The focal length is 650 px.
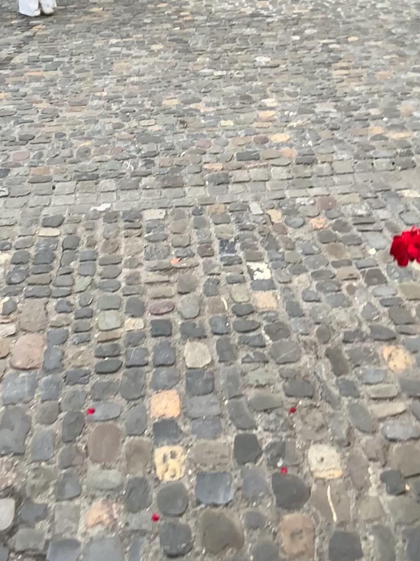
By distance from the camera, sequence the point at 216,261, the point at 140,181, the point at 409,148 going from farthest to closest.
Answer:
the point at 409,148, the point at 140,181, the point at 216,261

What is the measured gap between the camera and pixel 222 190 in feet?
10.2

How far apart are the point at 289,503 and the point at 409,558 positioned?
30 cm

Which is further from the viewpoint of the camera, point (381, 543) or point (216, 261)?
point (216, 261)

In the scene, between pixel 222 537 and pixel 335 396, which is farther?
pixel 335 396

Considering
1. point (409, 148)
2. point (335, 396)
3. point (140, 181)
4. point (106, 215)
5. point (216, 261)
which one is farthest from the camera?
point (409, 148)

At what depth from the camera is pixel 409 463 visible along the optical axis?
1.80 meters

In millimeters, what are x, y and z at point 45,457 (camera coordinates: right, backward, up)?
(-457, -1835, -489)

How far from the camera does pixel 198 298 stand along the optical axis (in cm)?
243

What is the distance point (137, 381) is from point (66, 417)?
25 cm

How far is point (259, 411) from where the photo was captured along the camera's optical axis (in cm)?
197

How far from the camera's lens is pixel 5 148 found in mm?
3559

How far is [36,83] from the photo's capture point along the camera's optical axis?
435 cm

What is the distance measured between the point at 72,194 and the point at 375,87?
2203 millimetres

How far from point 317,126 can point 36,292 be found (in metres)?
1.99

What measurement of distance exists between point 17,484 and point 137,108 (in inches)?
108

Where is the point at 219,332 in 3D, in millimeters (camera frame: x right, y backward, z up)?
(33, -2272, -178)

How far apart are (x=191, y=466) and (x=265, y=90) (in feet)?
9.69

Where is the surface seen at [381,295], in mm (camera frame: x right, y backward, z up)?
(641, -2438, -54)

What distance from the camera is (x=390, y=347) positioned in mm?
2193

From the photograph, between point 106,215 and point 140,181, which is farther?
point 140,181

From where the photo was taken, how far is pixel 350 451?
1844 millimetres

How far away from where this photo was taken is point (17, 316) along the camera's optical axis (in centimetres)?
236
